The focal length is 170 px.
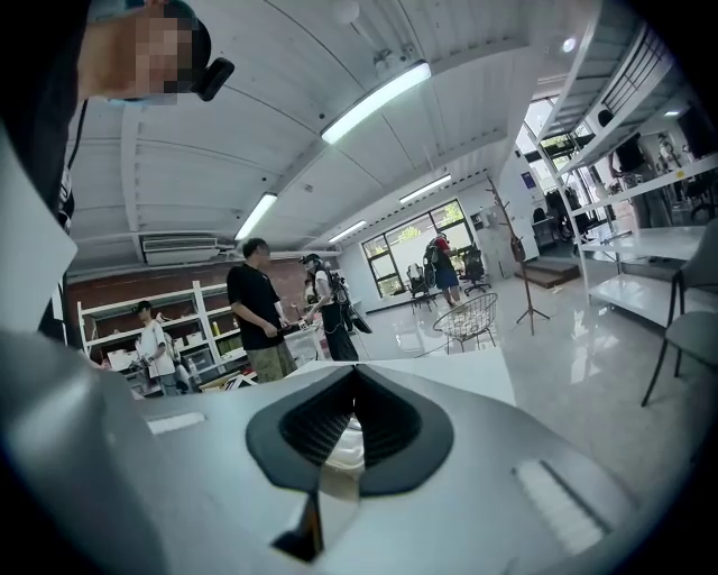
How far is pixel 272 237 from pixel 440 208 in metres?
4.627

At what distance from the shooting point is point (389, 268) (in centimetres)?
507.5

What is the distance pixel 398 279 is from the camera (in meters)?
4.996

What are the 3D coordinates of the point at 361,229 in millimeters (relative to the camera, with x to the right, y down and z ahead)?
(228, -1791, 5539)

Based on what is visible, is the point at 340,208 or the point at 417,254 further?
the point at 417,254

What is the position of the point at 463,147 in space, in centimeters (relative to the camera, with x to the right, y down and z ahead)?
(210.7, -262.0, 242.9)

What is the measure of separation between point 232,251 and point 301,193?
202.1 cm

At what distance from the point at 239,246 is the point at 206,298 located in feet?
4.419

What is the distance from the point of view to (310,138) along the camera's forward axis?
172.9 cm

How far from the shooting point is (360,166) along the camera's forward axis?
2.594 m

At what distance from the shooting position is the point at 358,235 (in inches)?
216.82

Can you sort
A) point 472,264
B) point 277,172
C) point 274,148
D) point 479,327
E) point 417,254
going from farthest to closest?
point 417,254 > point 472,264 > point 277,172 > point 274,148 > point 479,327

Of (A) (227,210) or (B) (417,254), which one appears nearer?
(A) (227,210)

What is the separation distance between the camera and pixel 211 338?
233.5 cm

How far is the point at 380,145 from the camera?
2193mm

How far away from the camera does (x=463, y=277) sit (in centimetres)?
387.8

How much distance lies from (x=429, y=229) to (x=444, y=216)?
59.1 centimetres

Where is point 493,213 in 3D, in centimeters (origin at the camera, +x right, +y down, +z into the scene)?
(345.7, -173.1, 339.1)

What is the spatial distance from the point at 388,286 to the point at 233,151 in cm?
473.5

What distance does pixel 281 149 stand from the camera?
173.3 centimetres

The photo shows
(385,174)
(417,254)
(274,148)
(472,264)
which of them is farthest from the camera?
(417,254)

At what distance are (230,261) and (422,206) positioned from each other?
522.3cm
